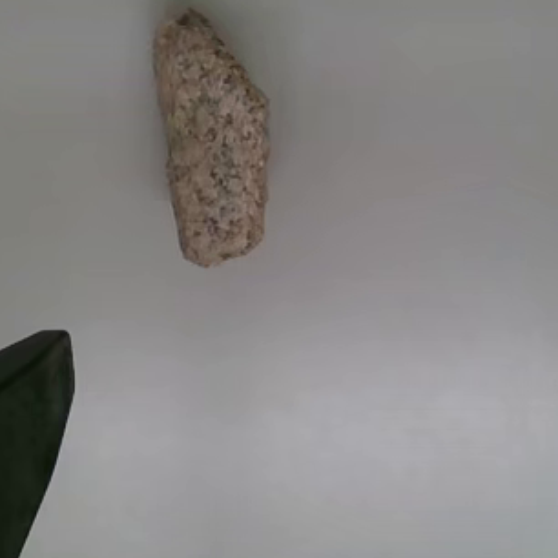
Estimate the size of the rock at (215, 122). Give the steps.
Real size: about 6.7 cm
Edge pixels: (202, 17), (232, 256)
Size in pixels = sqrt((232 - 202)^2 + (256 - 17)^2) = 241 px
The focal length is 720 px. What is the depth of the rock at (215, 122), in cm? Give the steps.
Distance from the camera = focal length * real size / size in pixels = 720 * 6.7 / 241 = 20.0 cm
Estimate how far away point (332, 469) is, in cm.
25.4
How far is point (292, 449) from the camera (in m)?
0.25
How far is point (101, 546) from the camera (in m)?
0.26
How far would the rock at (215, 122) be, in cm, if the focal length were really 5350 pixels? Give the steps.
Distance from the camera = focal length * real size / size in pixels = 5350 * 6.7 / 241 = 148.7 cm
